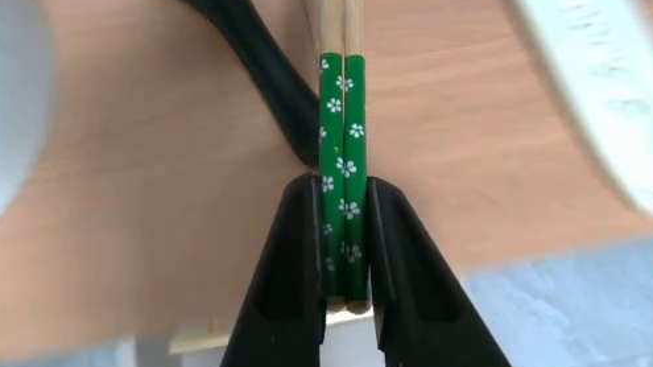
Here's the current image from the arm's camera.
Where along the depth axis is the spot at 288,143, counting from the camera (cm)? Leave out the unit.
17.9

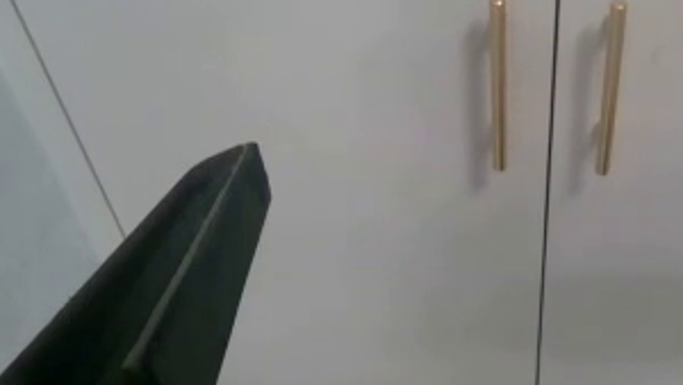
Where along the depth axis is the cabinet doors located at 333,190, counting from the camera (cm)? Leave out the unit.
54.6

